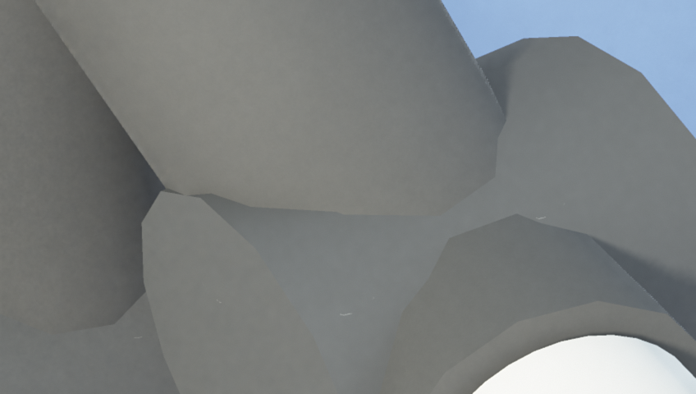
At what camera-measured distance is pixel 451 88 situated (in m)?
0.323

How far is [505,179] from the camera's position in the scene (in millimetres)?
328

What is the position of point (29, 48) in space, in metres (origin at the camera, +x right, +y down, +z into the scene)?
(-0.074, -0.034, 0.340)

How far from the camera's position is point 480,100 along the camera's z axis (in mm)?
332

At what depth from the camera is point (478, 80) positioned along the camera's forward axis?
1.095 ft

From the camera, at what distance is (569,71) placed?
1.167 feet

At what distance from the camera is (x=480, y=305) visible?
11.65 inches

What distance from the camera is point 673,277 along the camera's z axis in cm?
33.8

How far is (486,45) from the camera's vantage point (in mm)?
2674

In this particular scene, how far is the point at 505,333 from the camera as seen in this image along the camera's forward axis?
28.7cm

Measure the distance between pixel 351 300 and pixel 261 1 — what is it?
0.064 meters

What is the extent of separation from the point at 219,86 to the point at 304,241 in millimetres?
37

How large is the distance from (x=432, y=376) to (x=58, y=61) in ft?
0.399

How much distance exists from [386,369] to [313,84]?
2.40 inches

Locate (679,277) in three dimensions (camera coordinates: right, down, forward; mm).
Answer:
(77, 19, 339)

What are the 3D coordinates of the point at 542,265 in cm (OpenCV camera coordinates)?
(4.0, 1.4, 30.4)

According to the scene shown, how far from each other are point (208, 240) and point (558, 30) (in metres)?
2.435

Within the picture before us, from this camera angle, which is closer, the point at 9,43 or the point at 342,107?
the point at 342,107

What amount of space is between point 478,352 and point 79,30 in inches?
4.25

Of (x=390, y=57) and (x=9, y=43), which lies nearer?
(x=390, y=57)
